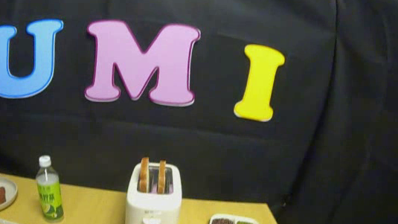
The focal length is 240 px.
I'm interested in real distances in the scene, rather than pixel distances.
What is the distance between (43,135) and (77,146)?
5.12 inches

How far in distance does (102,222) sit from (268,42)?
2.733ft

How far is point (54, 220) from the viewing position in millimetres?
487

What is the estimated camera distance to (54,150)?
72.8 centimetres

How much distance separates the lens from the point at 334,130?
2.857 feet

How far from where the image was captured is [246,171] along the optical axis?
0.911 m

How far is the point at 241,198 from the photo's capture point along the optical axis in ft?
3.097

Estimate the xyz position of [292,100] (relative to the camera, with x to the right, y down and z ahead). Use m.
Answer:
(0.357, -0.063, 0.880)

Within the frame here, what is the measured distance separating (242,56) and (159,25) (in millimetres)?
284

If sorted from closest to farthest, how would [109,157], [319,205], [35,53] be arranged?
[35,53]
[109,157]
[319,205]

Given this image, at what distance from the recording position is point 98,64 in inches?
27.50

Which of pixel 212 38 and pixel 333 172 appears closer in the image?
pixel 212 38

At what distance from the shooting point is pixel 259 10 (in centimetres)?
77.2

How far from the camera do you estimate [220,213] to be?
0.679 metres

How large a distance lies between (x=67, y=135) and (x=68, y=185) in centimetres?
20.1

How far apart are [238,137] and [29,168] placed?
79.0 cm

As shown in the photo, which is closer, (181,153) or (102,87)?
(102,87)

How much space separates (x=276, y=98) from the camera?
33.94 inches

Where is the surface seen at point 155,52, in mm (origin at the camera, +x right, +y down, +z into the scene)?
(-123, -213, 729)

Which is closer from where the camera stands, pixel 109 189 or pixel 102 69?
pixel 102 69

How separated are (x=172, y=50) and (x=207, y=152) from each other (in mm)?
414

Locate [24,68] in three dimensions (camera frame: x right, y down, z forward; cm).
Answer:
(-54.5, -19.9, 64.2)

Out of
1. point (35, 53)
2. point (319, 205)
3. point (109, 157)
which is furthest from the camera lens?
point (319, 205)
